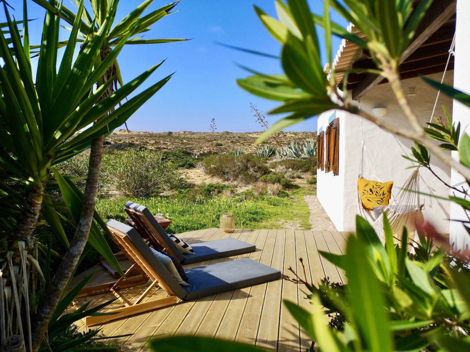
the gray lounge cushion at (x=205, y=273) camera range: 3.37 m
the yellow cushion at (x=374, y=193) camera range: 4.50 m
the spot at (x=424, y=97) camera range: 4.68 m
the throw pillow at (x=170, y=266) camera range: 3.05 m
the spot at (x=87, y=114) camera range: 1.64 m
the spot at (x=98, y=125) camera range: 1.66 m
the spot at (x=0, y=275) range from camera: 1.56 m
